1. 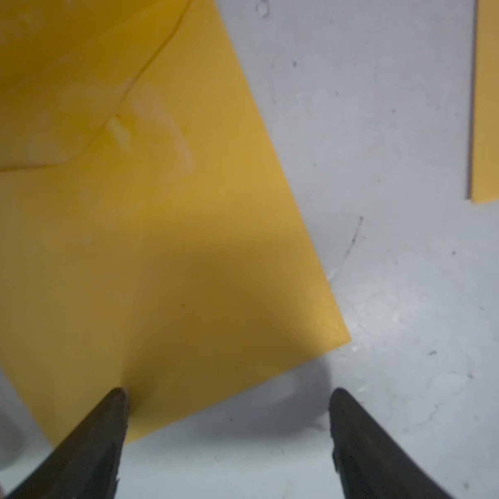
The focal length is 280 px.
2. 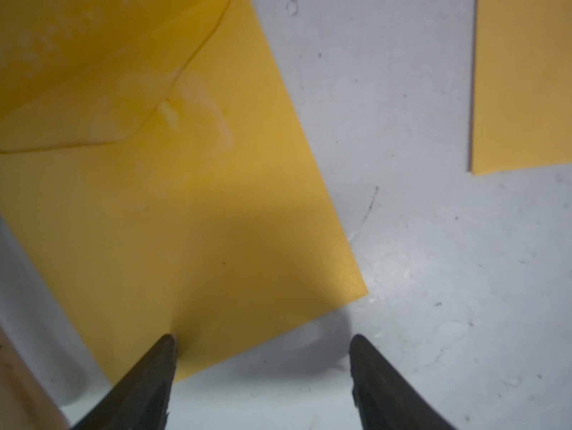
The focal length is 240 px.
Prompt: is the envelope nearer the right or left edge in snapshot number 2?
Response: Left.

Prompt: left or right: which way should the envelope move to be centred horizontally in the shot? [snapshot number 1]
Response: Right.

